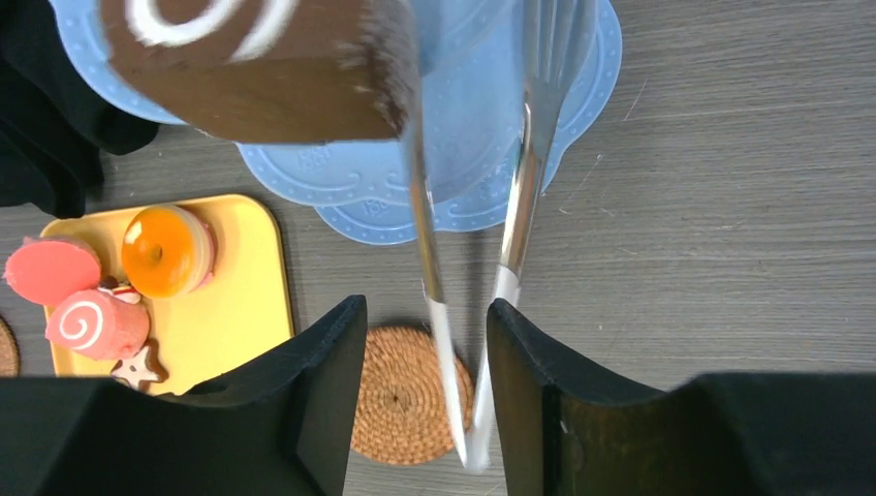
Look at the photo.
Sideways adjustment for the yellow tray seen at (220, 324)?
The lateral move that lines the hand up with the yellow tray seen at (220, 324) is 0.163 meters left.

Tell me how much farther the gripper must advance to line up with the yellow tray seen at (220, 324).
Depth-wise, along the approach, the yellow tray seen at (220, 324) lies in front of the fingers by 0.100 meters.

